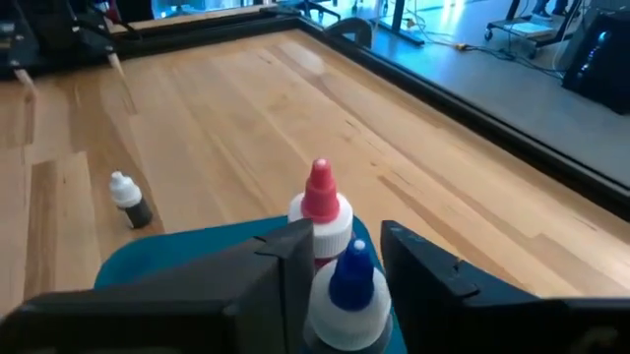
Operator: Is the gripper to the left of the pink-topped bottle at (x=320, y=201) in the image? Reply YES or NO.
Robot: NO.
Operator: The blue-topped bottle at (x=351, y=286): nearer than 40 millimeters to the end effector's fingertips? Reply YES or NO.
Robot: YES.
